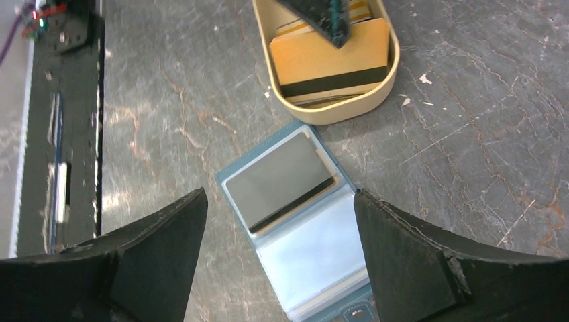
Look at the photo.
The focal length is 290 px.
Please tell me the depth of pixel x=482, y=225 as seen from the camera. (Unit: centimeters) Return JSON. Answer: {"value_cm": 21.2}
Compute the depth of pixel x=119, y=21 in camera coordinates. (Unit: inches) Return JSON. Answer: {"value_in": 14.9}
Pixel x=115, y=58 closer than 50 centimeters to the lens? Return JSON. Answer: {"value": true}
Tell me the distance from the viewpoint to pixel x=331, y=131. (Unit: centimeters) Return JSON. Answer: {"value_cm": 26.2}
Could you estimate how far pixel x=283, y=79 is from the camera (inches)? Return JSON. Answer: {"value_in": 9.6}
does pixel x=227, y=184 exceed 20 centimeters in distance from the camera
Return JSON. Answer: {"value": true}
